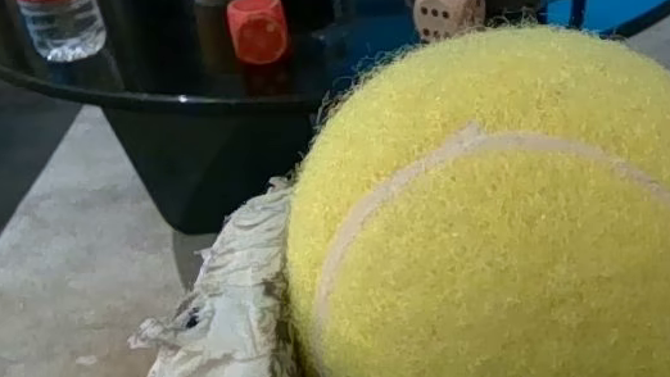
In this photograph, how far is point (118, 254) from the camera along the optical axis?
4.279 ft

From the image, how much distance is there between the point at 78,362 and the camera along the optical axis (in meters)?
1.120

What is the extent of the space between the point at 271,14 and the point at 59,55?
217 mm

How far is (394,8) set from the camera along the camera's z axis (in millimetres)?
863

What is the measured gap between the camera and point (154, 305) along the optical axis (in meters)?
1.190

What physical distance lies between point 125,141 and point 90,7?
0.393 m

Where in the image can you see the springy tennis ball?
[530,275]

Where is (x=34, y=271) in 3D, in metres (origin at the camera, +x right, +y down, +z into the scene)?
(-0.444, 0.129, 1.303)

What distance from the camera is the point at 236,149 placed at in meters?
1.217

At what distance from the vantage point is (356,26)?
0.837 meters

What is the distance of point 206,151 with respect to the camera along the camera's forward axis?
1209 millimetres

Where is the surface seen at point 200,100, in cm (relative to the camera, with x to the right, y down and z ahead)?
(-11.1, -7.2, 73.8)

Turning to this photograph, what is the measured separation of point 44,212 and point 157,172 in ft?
0.985

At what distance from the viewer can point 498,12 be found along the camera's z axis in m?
0.829

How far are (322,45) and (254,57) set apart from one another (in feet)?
0.224
